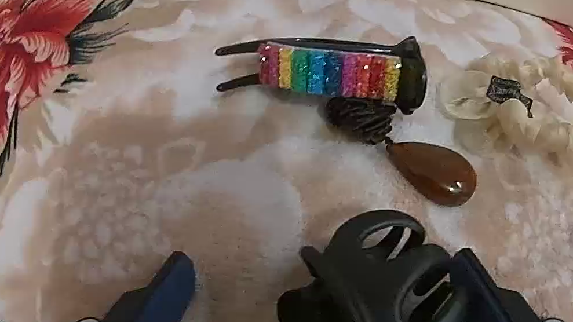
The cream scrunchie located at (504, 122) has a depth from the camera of 13.9 centimeters.
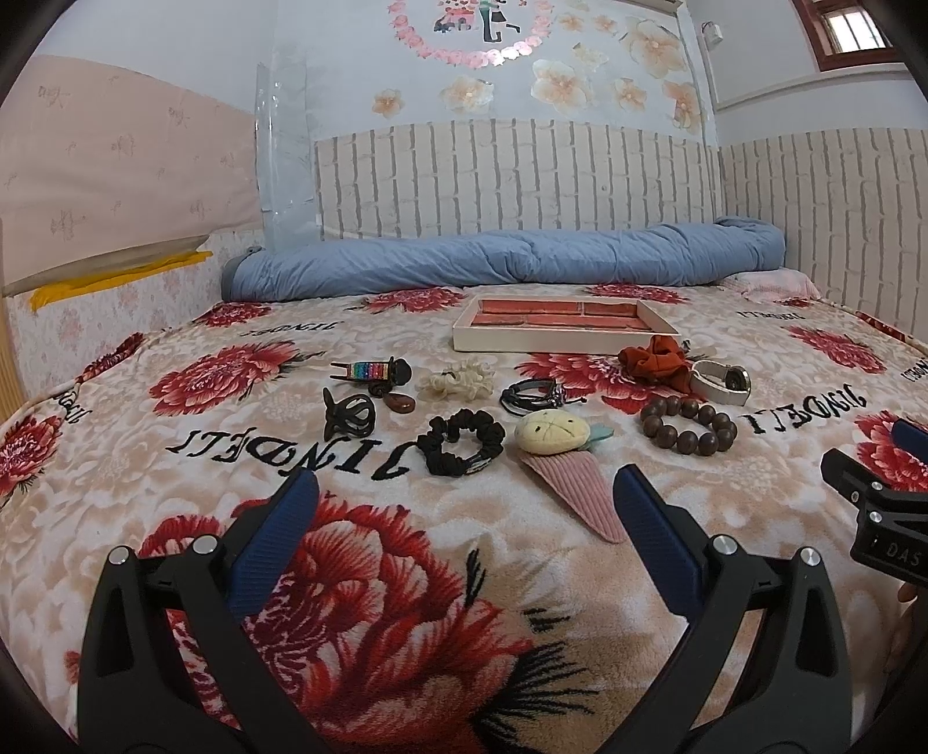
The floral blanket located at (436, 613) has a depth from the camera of 14.3 centimeters.
